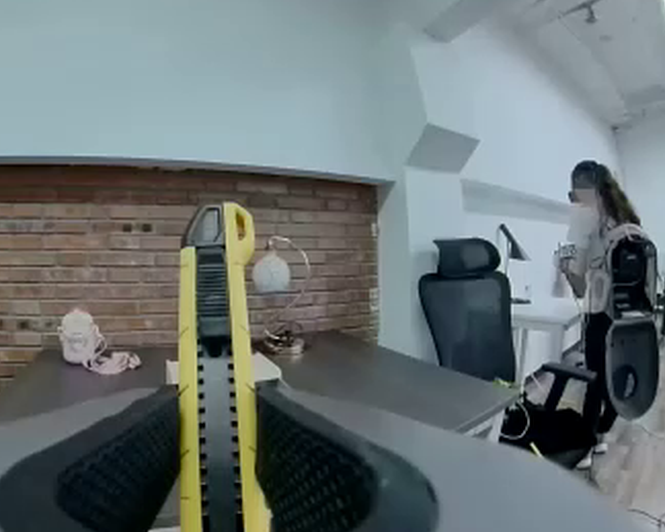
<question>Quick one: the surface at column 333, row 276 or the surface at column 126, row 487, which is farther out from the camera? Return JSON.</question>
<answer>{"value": "surface at column 333, row 276"}</answer>
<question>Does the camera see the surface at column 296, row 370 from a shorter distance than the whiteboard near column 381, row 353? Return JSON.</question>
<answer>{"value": null}</answer>
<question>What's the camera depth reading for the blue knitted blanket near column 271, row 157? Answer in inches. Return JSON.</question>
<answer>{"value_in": null}</answer>
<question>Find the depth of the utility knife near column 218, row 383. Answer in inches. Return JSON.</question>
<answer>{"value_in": 4.2}</answer>
